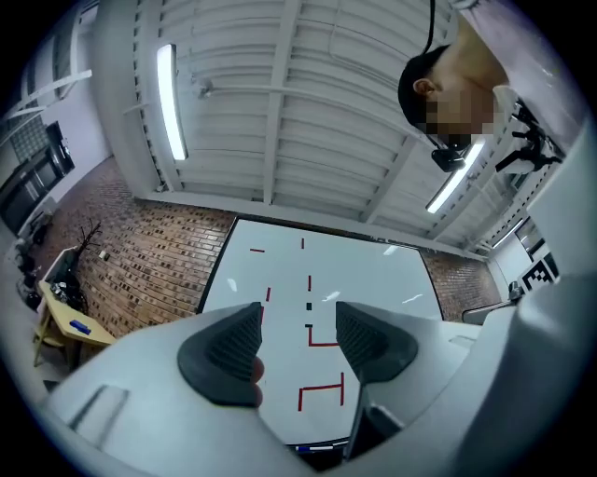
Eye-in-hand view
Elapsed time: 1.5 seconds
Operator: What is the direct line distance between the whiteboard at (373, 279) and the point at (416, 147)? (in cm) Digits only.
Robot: 161.3
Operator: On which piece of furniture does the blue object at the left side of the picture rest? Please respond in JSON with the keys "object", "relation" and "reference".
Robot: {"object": "blue object", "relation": "on", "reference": "wooden table"}
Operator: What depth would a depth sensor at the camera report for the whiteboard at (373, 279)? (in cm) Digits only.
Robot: 60.5
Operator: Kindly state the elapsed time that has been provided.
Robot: The elapsed time is 1.5 seconds.
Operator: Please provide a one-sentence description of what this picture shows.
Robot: A wide-angle view past two dark gripper fingers shows a whiteboard with red line markings in a room with brick walls and a white ceiling, with a person leaning in at the upper right.
